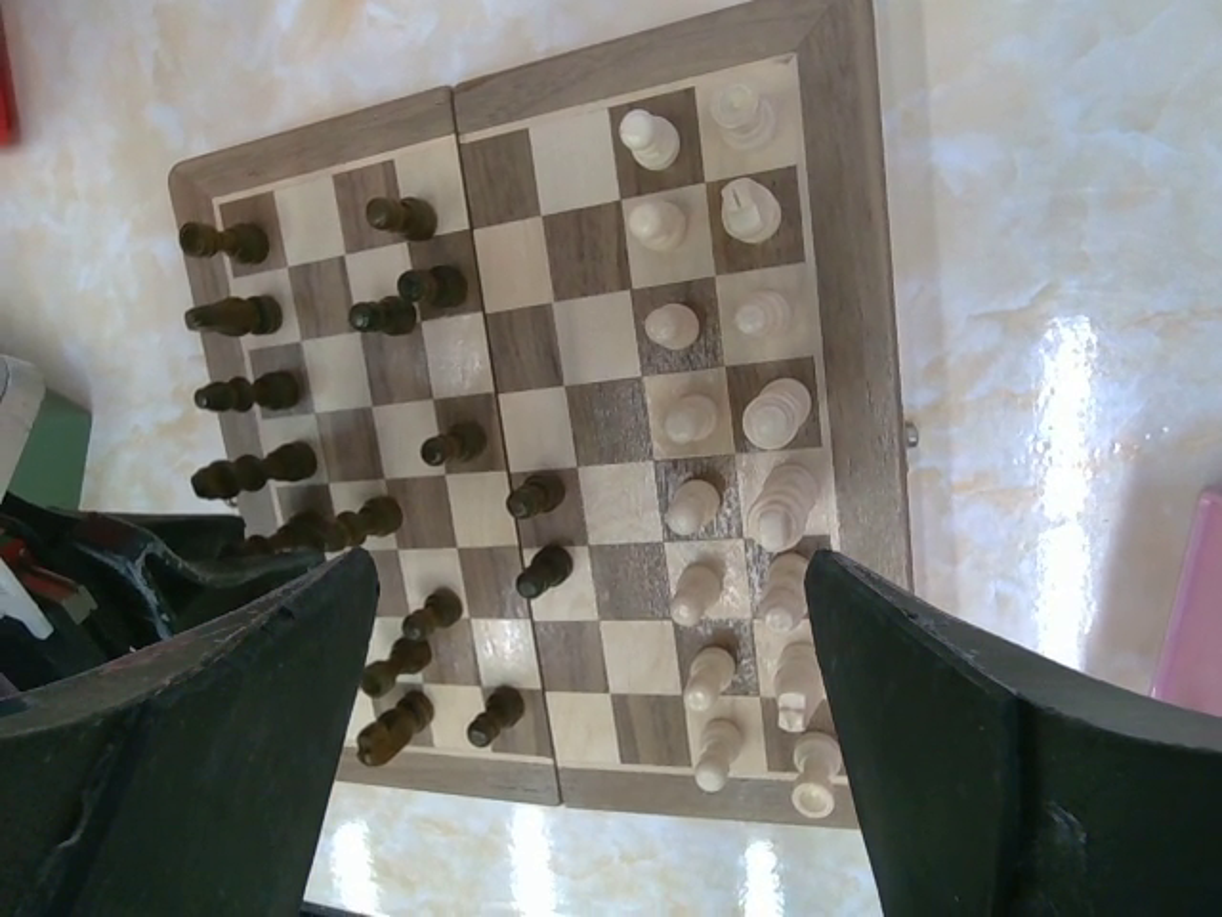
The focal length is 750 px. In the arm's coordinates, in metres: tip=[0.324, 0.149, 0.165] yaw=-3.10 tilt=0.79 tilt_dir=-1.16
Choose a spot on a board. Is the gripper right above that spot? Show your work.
Board: pixel (548, 362)
Going straight down, the gripper lands at: (717, 472)
Error right in the picture ≈ -0.063 m
Error up in the picture ≈ 0.039 m
Picture right, in the arm's axes = (cos(yaw), sin(yaw)) = (cos(-3.10), sin(-3.10)) = (-0.999, -0.042)
Picture up, in the arm's axes = (-sin(yaw), cos(yaw)) = (0.042, -0.999)
Move = error right · picture right + error up · picture up = -0.063 · (-0.999, -0.042) + 0.039 · (0.042, -0.999) = (0.065, -0.036) m
New position = tip + move = (0.324, 0.149) + (0.065, -0.036) = (0.389, 0.113) m
Distance to move = √(0.065² + (-0.036)²) = 0.074 m
Lined up (within 0.02 m)? 0.074 ≥ 0.02, so no
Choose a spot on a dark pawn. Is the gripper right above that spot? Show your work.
Dark pawn: pixel (548, 568)
Going straight down, the gripper lands at: (717, 472)
Error right in the picture ≈ -0.061 m
Error up in the picture ≈ -0.038 m
Picture right, in the arm's axes = (cos(yaw), sin(yaw)) = (cos(-3.10), sin(-3.10)) = (-0.999, -0.042)
Picture up, in the arm's axes = (-sin(yaw), cos(yaw)) = (0.042, -0.999)
Move = error right · picture right + error up · picture up = -0.061 · (-0.999, -0.042) + (-0.038) · (0.042, -0.999) = (0.059, 0.041) m
New position = tip + move = (0.324, 0.149) + (0.059, 0.041) = (0.383, 0.190) m
Distance to move = √(0.059² + 0.041²) = 0.072 m
Lined up (within 0.02 m)? 0.072 ≥ 0.02, so no
